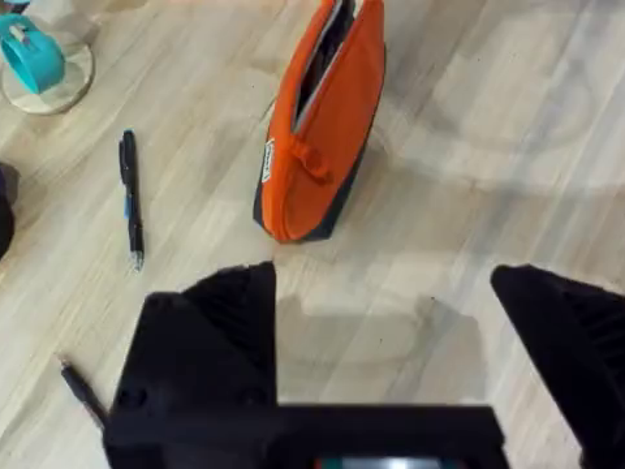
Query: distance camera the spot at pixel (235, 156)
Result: 46.6 cm
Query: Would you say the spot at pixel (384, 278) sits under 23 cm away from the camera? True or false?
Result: False
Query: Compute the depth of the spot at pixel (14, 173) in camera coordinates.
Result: 47.0 cm
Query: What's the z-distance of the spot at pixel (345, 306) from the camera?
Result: 42.6 cm
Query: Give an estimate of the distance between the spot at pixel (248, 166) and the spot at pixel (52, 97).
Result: 22.4 cm
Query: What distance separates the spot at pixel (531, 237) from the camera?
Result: 43.8 cm
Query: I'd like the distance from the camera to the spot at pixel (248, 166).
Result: 46.3 cm
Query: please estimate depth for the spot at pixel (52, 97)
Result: 48.0 cm
